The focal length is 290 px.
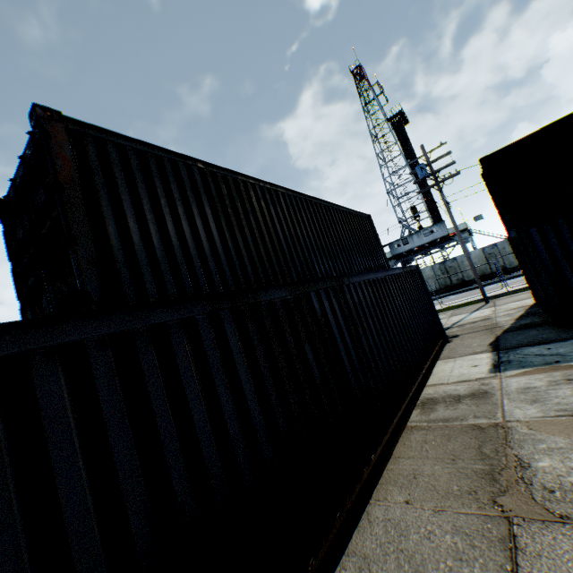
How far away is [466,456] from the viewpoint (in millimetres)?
3928

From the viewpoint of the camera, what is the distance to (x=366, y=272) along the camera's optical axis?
21.2 feet

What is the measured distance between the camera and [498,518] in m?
2.85

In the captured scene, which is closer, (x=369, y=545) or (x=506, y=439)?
(x=369, y=545)

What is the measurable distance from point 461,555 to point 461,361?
6.10 meters

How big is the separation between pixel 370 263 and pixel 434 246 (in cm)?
2945

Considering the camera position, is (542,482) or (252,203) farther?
(252,203)

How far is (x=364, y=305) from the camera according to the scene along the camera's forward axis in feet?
19.0

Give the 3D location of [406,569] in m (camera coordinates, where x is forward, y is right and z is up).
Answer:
(2.64, 1.11, -2.62)

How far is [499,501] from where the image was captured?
304 centimetres

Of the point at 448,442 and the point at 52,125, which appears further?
the point at 448,442

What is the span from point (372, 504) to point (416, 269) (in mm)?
8680

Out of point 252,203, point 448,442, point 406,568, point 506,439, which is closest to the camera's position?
point 406,568

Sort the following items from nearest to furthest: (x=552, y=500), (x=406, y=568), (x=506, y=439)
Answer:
1. (x=406, y=568)
2. (x=552, y=500)
3. (x=506, y=439)

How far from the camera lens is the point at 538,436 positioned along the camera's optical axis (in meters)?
3.84

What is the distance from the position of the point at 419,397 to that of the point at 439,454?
2.30 metres

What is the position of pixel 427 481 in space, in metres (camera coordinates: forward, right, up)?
(3.70, 1.82, -2.51)

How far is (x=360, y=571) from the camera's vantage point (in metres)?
2.78

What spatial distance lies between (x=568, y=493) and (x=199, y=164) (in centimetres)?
686

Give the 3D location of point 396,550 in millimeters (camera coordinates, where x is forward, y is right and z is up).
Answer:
(2879, 1102, -2649)

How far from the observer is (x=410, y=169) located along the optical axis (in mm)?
39344

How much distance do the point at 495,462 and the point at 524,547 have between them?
1.26 m

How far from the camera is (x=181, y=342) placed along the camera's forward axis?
247 centimetres
